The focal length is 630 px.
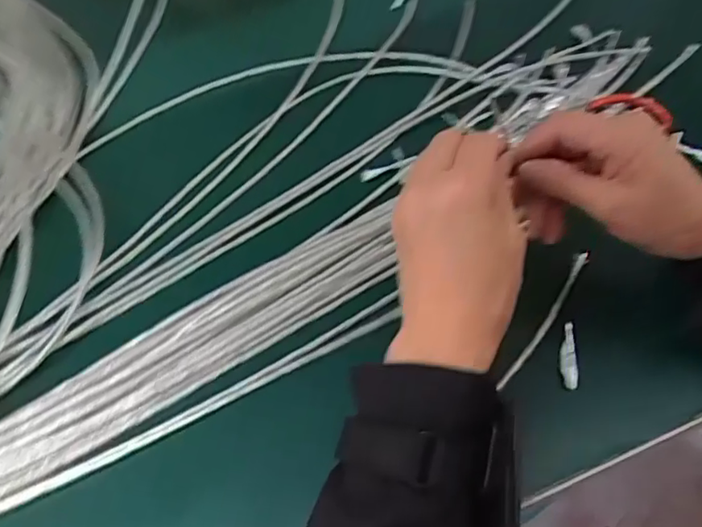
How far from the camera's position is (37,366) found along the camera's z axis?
16.96 inches

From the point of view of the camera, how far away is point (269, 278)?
1.440 feet

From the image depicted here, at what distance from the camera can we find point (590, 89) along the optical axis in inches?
20.97

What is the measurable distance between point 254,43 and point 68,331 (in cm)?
56.5

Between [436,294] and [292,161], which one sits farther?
[292,161]

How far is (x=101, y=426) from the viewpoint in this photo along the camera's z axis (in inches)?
15.62

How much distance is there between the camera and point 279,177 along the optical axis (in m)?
0.519

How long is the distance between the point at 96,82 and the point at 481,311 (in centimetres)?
49.2

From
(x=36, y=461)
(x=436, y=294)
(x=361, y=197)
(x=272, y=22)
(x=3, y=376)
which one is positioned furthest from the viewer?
(x=272, y=22)

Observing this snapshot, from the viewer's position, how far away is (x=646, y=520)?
0.590 m

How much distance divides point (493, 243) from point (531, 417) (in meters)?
0.183

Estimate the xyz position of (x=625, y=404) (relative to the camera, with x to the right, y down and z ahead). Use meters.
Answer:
(0.190, 0.098, 0.434)

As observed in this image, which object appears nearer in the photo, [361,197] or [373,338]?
[373,338]

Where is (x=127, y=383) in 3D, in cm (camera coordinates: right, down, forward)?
(-14.5, 7.8, 40.8)

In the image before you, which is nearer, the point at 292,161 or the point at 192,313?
the point at 192,313

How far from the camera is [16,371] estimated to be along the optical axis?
0.428 metres

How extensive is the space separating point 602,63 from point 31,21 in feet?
1.950

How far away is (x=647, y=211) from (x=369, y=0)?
567 millimetres

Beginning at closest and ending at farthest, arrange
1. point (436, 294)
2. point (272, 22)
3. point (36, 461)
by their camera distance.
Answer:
1. point (436, 294)
2. point (36, 461)
3. point (272, 22)

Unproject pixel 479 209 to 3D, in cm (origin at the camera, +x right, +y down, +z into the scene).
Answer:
(6.4, -2.7, 31.5)

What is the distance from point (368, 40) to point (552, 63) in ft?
1.448

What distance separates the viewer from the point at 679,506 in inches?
22.91

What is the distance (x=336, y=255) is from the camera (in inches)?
17.76
